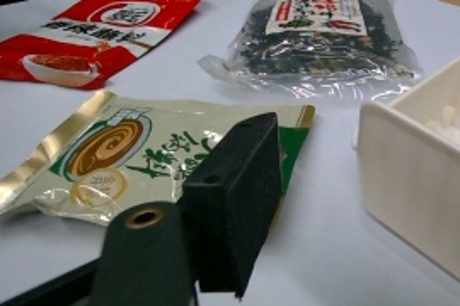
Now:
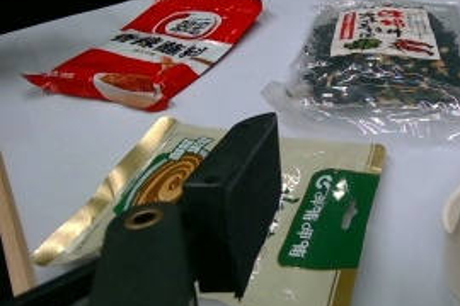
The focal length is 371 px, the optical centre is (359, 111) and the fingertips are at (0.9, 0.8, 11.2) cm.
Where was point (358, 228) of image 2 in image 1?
[287, 169]
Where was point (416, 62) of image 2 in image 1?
[345, 37]
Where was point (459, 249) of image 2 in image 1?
[365, 161]
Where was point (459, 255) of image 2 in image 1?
[366, 170]
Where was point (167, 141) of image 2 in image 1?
[105, 112]
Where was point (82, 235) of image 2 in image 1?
[16, 193]
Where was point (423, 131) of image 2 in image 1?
[349, 93]
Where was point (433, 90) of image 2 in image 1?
[359, 60]
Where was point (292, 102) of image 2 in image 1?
[229, 74]
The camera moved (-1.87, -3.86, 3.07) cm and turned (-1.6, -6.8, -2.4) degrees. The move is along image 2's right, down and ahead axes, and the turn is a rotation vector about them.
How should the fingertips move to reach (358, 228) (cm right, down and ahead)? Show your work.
Match in image 1: (287, 169)
Lens distortion: small
Corrected for the turn = (287, 169) rotated by (1.6, 6.8, 2.4) degrees = (330, 155)
Shift in y = 155 - 228 = -73 px
Pixels from centre = 155 - 111 = 44 px
Depth = (focal length × move down - pixels from centre × move ahead) / shift = (371 × (-3.86) - 44 × 3.07) / (-73) = (-1432.06 - 135.08) / (-73) = -1567.14 / (-73) = 21.5 cm
Right of the camera = (x - centre x) × depth / focal length = (358 - 359) × 21.5 / 371 = -0.1 cm
Down from the camera = (y - centre y) × depth / focal length = (228 - 111) × 21.5 / 371 = 6.8 cm
Offset = (right, down, depth) - fingertips = (-0.1, 6.8, 21.5) - (0.9, 0.8, 11.2) = (-1.0, 6.0, 10.3) cm
Between the fingers? no
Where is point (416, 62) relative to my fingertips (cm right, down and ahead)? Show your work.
Match in image 1: (345, 37)
Lens distortion: small
Corrected for the turn = (345, 37) rotated by (1.6, 6.8, 2.4) degrees = (393, 26)
Shift in y = 26 - 62 = -36 px
Pixels from centre = 26 - 111 = -85 px
Depth = (focal length × move down - pixels from centre × move ahead) / shift = (371 × (-3.86) - (-85) × 3.07) / (-36) = (-1432.06 - (-260.95)) / (-36) = -1171.11 / (-36) = 32.5 cm
Right of the camera = (x - centre x) × depth / focal length = (416 - 359) × 32.5 / 371 = 5.0 cm
Down from the camera = (y - centre y) × depth / focal length = (62 - 111) × 32.5 / 371 = -4.3 cm
Offset = (right, down, depth) - fingertips = (5.0, -4.3, 32.5) - (0.9, 0.8, 11.2) = (4.1, -5.1, 21.3) cm
Between the fingers? no
